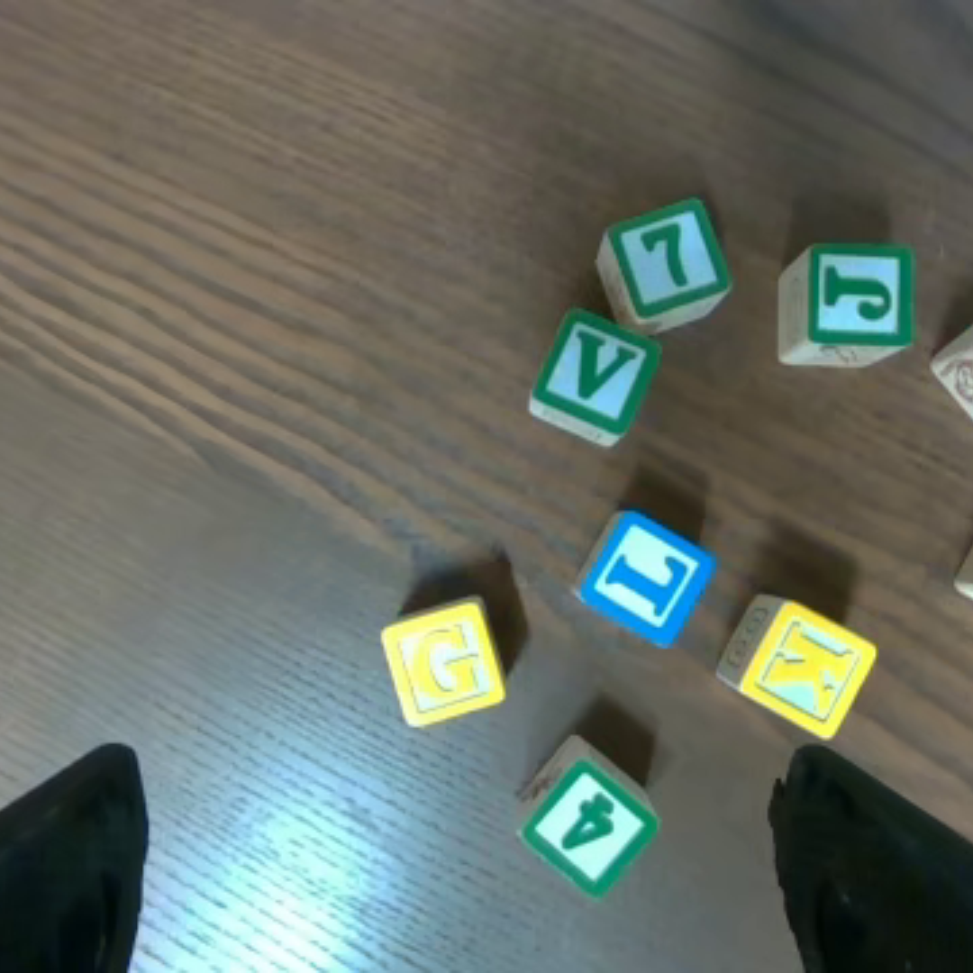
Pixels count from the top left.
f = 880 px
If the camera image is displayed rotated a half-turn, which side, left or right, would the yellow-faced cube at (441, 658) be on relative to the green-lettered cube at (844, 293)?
Right
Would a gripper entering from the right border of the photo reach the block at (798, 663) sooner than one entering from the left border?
Yes
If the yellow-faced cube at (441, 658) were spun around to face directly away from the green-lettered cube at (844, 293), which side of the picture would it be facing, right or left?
Left
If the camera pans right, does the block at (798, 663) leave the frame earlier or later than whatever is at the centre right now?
Later
